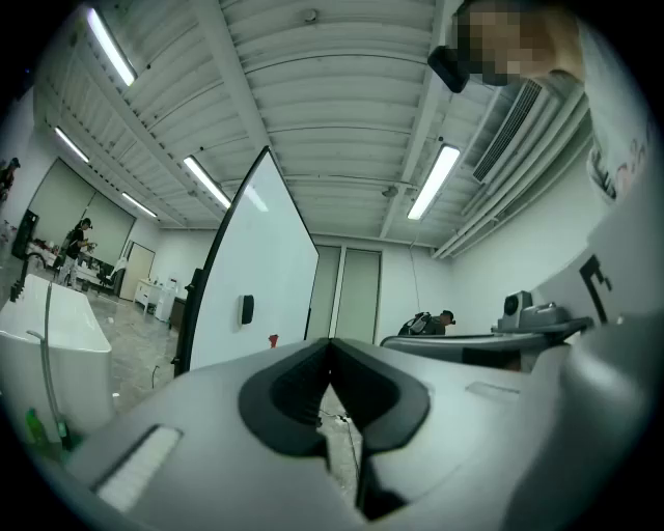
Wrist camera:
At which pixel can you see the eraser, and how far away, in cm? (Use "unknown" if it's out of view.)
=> x=247, y=310, 47cm
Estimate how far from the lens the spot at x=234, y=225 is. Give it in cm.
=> 41cm
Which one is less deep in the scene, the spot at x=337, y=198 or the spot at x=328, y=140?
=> the spot at x=328, y=140
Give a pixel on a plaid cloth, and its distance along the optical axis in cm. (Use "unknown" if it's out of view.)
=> unknown
